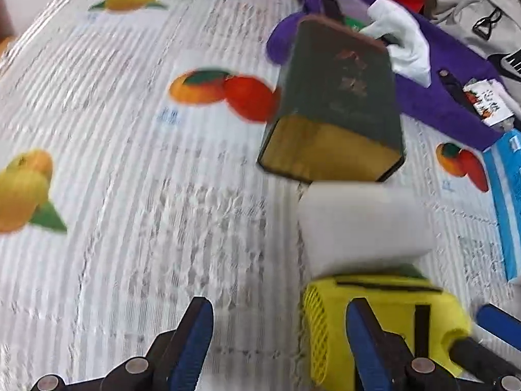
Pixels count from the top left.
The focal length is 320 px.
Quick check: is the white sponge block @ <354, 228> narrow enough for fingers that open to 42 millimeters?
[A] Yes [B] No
B

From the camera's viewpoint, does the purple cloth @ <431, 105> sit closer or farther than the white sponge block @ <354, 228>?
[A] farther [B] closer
A

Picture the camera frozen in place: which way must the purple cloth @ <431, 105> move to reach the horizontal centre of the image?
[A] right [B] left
B

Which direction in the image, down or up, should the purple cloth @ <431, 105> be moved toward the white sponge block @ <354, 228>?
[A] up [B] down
B

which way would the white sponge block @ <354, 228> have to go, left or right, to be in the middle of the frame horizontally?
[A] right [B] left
B

